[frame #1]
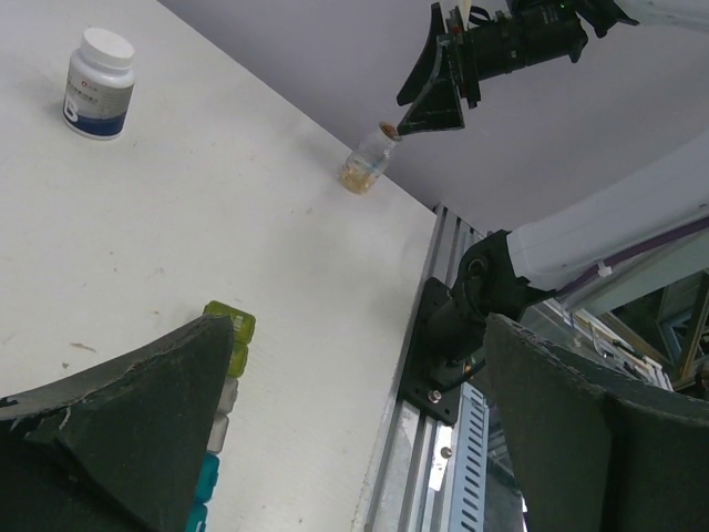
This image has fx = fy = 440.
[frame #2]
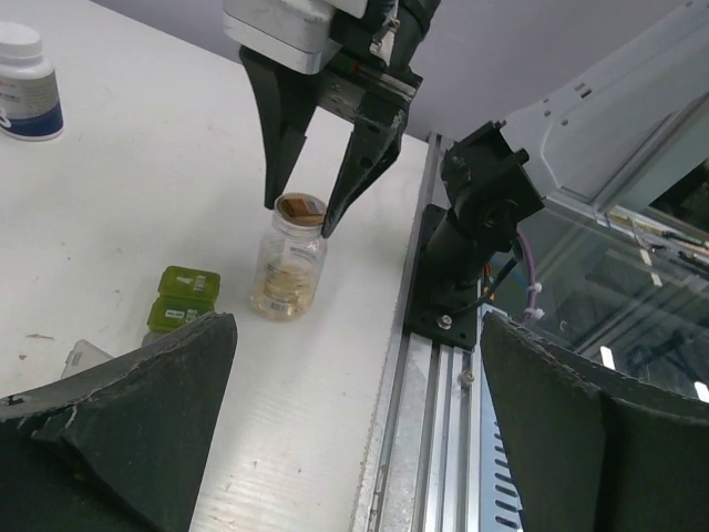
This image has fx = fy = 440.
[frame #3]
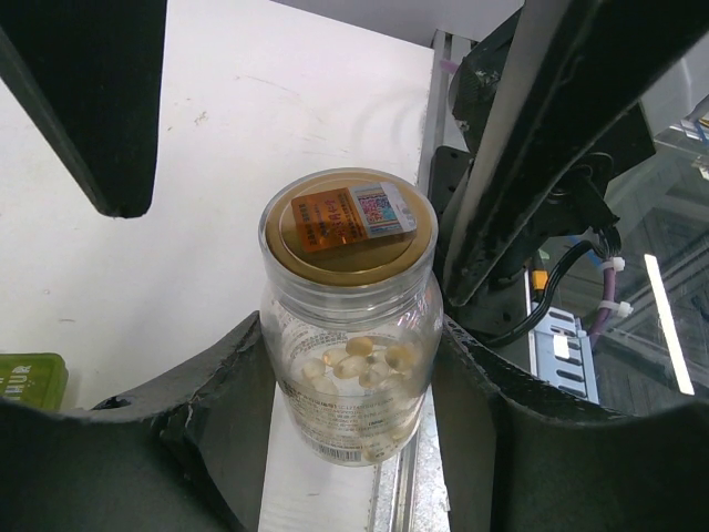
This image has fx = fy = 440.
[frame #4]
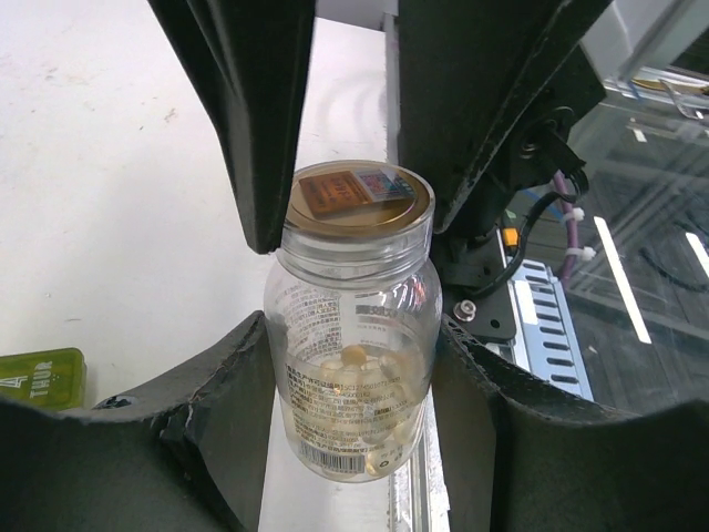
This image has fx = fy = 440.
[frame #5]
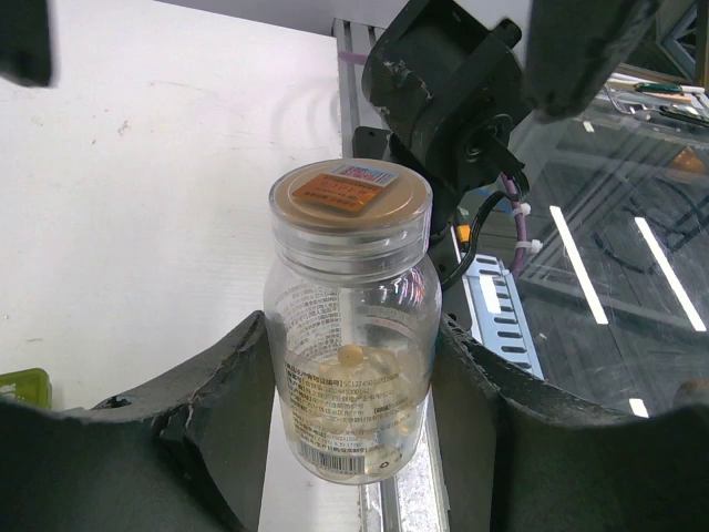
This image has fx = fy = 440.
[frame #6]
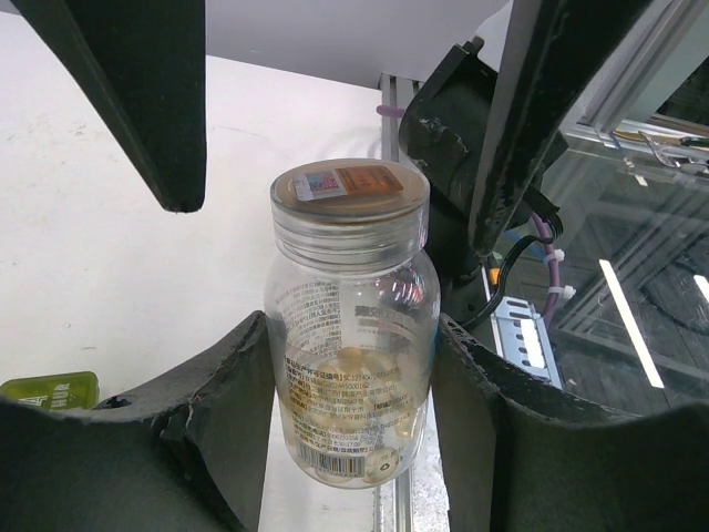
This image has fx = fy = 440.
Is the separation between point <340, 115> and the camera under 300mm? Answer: no
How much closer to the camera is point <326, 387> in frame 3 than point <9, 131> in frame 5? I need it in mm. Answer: 175mm
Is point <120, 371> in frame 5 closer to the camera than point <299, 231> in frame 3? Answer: no
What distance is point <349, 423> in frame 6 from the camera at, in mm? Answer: about 119mm
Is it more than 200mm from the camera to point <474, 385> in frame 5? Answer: no
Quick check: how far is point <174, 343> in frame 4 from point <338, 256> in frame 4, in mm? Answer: about 165mm
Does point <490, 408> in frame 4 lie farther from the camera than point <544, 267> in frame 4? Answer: no
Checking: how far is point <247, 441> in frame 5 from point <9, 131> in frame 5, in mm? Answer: about 316mm
